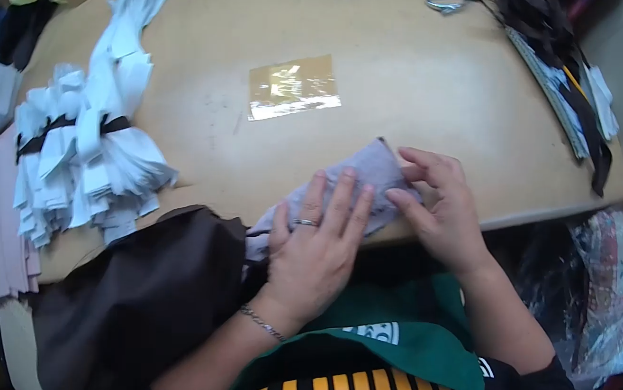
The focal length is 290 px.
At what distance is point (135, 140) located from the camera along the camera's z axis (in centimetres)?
31.3

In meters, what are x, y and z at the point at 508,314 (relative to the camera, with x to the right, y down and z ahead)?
(0.188, 0.105, 0.212)

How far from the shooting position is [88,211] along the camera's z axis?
27.3 cm

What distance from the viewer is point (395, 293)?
353 millimetres

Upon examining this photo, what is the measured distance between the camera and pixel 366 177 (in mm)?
285

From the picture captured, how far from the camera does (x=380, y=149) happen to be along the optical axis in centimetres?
28.3

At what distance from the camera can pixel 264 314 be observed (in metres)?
0.238

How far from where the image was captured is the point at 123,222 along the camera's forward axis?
1.053 ft

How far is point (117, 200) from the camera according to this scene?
317 millimetres

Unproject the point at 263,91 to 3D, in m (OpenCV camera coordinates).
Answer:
(-0.056, -0.124, 0.330)

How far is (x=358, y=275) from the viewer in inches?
14.48
